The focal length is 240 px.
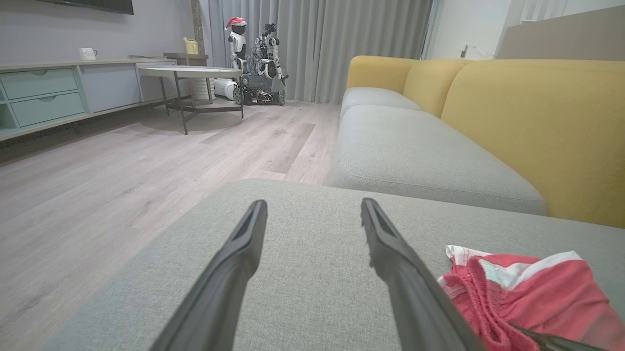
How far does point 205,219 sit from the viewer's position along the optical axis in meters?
0.37

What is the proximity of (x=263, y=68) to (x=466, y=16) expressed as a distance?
2294mm

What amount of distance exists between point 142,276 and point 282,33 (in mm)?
3791

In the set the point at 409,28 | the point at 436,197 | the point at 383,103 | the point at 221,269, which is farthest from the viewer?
the point at 409,28

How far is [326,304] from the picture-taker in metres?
0.24

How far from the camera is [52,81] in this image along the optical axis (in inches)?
52.83

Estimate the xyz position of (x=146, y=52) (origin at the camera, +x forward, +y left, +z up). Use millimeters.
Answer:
(2335, 1681, 1348)

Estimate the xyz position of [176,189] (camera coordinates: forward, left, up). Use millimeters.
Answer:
(1127, 651, -17)

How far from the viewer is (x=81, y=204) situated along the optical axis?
96.8 cm

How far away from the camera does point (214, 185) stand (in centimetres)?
117.8

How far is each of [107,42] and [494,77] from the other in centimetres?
280.8

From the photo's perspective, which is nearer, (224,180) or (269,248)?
(269,248)

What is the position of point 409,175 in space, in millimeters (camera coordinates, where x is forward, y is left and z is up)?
(616, -251, 26)

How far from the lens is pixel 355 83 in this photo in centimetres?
274.3

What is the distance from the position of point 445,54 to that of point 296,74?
2.00 meters

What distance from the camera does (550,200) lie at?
61.7 centimetres

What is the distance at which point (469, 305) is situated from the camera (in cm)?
21.2

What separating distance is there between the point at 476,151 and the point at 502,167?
0.372 feet

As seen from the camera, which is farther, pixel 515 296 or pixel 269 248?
pixel 269 248

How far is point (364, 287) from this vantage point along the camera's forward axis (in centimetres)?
25.7

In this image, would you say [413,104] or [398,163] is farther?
[413,104]

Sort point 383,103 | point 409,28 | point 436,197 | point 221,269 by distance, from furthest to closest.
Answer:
point 409,28, point 383,103, point 436,197, point 221,269

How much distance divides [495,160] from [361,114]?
0.65 m
